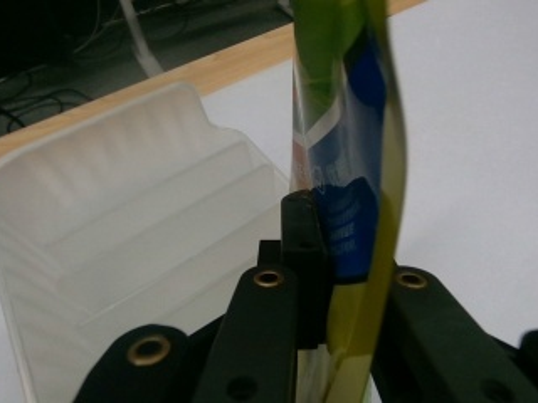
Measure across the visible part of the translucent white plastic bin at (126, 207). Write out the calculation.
True size ≈ 18.0 cm
Opposite edges: (0, 293), (280, 175)
Size in pixels = √((280 - 0)² + (293 - 175)²) = 304 px
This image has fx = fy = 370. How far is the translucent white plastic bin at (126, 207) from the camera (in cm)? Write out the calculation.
Depth = focal length × true size / size in pixels = 370 × 18.0 / 304 = 21.9 cm
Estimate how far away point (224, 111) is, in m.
0.34
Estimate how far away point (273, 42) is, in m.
0.44
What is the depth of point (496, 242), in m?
0.25
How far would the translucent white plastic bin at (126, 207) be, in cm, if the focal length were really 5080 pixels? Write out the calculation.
Depth = focal length × true size / size in pixels = 5080 × 18.0 / 304 = 300.8 cm
